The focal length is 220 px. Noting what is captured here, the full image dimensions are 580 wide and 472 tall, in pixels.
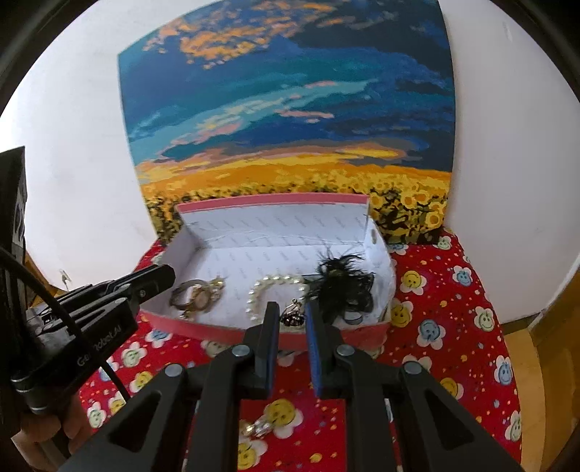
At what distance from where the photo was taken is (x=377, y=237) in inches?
9.91

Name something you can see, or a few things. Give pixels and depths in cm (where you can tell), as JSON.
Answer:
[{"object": "white wordmark", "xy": [111, 336], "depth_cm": 7.0}, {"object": "dark bead-cluster earring", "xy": [293, 318]}]

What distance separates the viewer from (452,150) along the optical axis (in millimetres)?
216

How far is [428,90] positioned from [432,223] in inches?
7.53

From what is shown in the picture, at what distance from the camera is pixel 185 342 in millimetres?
225

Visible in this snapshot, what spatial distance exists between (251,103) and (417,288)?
1.014 ft

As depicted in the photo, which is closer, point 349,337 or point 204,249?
point 349,337

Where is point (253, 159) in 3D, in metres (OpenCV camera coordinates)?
(-0.049, -0.121, 0.272)

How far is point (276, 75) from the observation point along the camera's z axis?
20.4 cm

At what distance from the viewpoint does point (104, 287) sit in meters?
0.120

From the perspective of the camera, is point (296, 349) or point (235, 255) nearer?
point (296, 349)

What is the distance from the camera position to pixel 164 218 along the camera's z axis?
34.4 cm

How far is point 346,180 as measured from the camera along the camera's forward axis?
0.272 metres

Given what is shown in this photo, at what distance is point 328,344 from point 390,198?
0.825 feet

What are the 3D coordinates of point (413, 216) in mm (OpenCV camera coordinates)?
(177, -51, 282)

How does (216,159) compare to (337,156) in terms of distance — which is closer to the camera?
(337,156)

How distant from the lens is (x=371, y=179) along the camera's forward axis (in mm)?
265

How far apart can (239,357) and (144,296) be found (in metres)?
0.097
